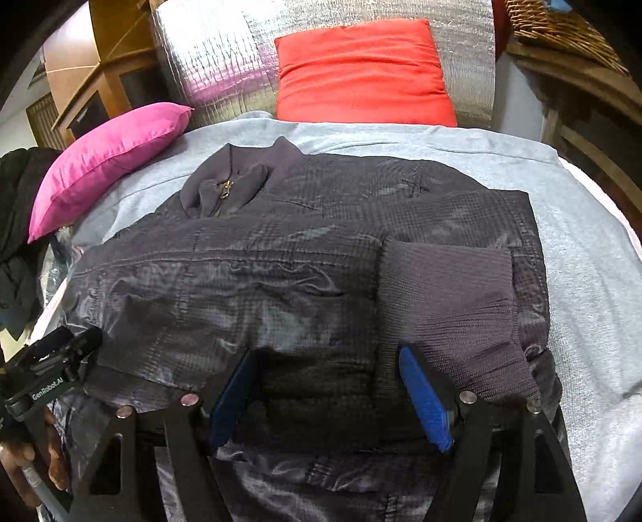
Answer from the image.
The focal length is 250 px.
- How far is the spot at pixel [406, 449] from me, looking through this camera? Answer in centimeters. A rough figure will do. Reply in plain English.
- From where the picture was taken, the spot at pixel [406, 449] is about 8 centimeters away.
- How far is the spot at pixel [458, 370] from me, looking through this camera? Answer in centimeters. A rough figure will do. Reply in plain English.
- From where the picture was taken, the spot at pixel [458, 370] is about 9 centimeters away.
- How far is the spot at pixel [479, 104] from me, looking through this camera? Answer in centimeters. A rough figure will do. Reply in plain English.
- From where the picture was taken, the spot at pixel [479, 104] is about 45 centimeters away.
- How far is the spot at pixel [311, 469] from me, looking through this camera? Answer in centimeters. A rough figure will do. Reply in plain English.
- From where the picture was taken, the spot at pixel [311, 469] is about 8 centimeters away.
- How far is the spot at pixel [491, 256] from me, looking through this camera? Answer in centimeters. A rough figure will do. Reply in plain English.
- From where the picture was taken, the spot at pixel [491, 256] is about 10 centimeters away.
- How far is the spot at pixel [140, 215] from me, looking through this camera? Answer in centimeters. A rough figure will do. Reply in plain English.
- From where the picture was taken, the spot at pixel [140, 215] is about 32 centimeters away.
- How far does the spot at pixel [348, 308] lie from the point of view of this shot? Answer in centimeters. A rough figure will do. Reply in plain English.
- The spot at pixel [348, 308] sits 11 centimeters from the camera.
